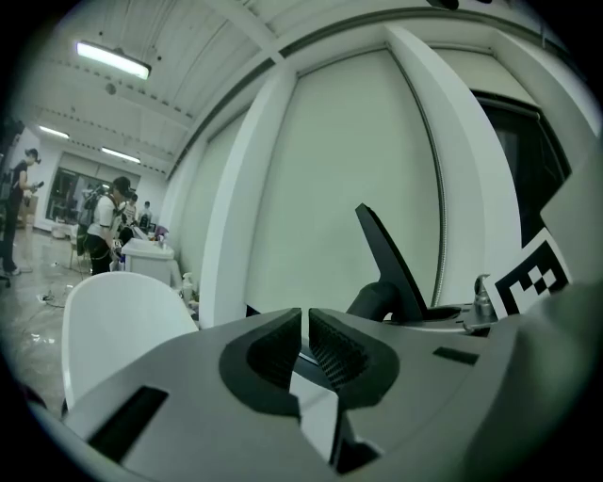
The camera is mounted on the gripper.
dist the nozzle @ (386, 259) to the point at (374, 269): 31 centimeters
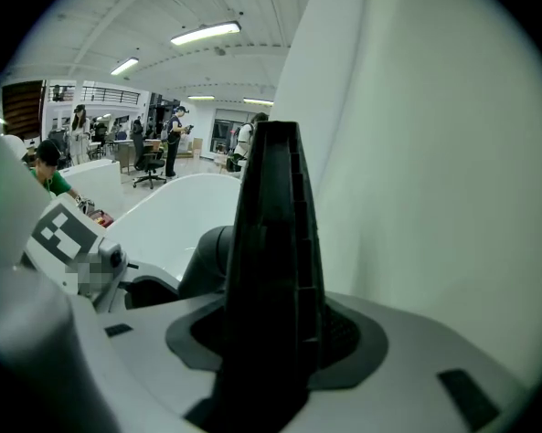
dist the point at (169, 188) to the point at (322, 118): 100 centimeters
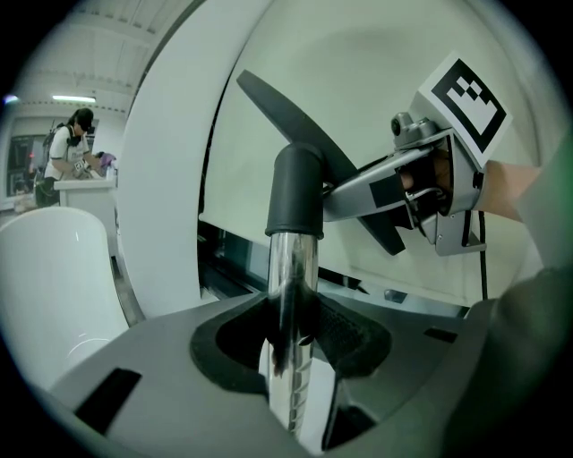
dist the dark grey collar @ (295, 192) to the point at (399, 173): 8 centimeters
